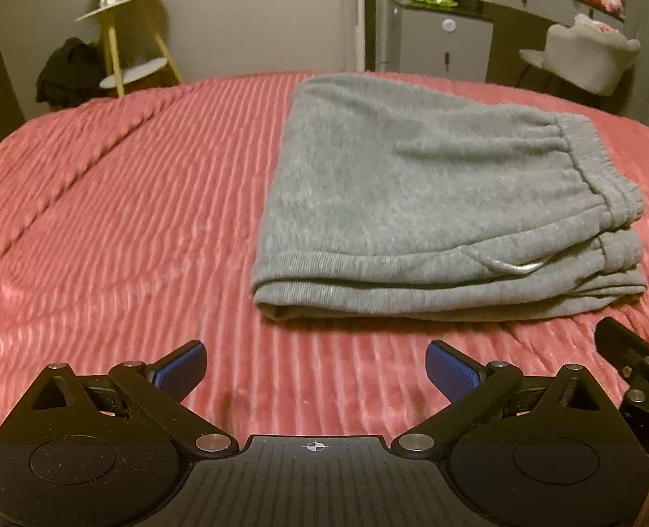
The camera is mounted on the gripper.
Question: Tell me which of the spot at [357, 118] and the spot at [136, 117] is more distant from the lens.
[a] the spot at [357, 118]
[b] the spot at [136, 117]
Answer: [b]

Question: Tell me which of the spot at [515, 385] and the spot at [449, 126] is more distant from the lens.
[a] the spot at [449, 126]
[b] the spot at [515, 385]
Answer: [a]

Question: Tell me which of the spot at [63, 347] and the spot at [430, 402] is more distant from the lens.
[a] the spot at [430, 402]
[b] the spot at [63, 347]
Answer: [b]

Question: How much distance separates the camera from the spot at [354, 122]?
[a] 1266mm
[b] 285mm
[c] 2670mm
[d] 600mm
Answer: [b]

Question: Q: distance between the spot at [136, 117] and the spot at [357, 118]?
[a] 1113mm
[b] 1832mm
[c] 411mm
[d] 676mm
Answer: [c]

